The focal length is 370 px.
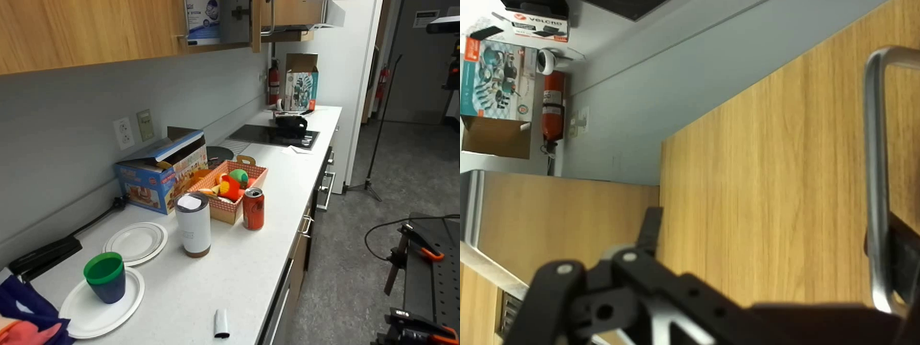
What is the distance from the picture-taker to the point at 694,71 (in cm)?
101.1

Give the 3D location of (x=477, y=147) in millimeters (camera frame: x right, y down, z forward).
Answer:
(-762, -87, 1334)

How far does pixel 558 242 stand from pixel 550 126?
46.86 inches

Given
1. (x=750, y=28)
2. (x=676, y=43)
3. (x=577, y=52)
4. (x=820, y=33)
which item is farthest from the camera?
(x=577, y=52)

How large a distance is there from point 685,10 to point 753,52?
0.966 feet

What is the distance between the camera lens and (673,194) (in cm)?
48.0

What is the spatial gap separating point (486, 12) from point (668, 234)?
40.42 inches

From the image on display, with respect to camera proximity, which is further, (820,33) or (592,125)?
(592,125)

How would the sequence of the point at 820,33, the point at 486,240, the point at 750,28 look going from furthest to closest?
the point at 750,28 > the point at 820,33 > the point at 486,240

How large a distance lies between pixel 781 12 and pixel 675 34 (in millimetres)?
355

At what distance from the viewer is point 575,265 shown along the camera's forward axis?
11.0 centimetres

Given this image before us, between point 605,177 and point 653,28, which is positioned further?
point 605,177

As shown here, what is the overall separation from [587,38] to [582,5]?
0.715 feet

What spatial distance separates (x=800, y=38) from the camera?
78.3 centimetres

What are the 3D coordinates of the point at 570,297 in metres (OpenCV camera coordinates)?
(-0.032, 0.033, 0.100)

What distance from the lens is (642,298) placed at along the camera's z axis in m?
0.101

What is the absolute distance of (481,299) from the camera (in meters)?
1.139

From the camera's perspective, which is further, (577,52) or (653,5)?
(577,52)

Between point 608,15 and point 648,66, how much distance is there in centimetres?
19.2

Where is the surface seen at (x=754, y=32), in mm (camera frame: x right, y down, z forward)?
(151, -327, 872)

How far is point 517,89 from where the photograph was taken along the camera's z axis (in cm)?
134.7

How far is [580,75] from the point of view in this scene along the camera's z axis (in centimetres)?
148.3

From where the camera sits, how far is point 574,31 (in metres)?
1.253
